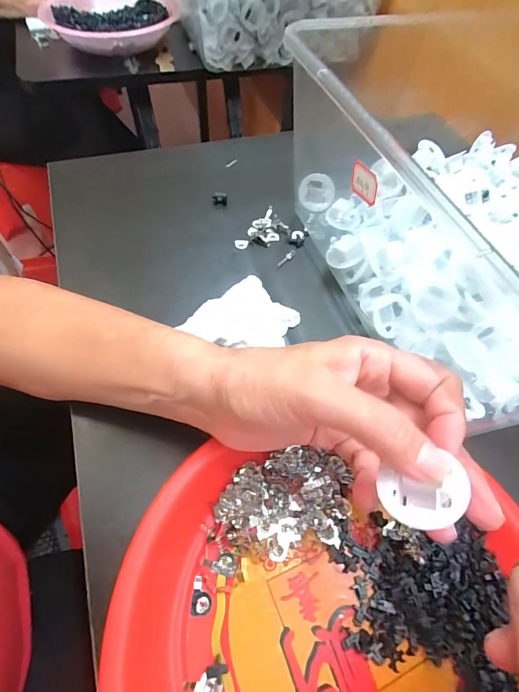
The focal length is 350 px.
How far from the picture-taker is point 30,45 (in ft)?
1.762

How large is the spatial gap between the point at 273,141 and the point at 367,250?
0.224 metres

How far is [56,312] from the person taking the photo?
0.727ft

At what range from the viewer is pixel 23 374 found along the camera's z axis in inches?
8.71

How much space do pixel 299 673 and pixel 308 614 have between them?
0.080 ft

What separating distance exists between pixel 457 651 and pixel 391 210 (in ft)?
1.107

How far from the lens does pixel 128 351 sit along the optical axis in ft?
0.660

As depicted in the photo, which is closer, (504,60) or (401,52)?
(504,60)

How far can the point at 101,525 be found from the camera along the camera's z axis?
365mm

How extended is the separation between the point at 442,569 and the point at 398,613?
0.116ft

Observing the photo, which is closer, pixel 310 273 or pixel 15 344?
pixel 15 344

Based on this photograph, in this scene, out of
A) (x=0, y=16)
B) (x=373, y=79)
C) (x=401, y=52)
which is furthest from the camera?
(x=373, y=79)

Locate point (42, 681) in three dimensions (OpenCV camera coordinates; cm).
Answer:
(-19.0, 29.4, 31.0)

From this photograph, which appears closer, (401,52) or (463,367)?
(463,367)

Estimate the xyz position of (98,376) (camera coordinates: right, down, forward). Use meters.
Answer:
(-0.094, 0.018, 0.206)

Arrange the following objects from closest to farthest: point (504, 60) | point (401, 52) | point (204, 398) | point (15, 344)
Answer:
point (204, 398)
point (15, 344)
point (504, 60)
point (401, 52)

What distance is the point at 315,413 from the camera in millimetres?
145

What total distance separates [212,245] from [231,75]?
1.192 ft

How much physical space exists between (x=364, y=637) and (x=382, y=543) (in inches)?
1.84

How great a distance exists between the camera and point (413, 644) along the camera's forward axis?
18.6 cm

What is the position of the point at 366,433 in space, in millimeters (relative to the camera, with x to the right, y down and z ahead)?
(41, 34, 137)

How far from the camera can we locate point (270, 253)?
0.339 metres

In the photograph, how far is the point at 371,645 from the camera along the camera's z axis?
0.183 meters
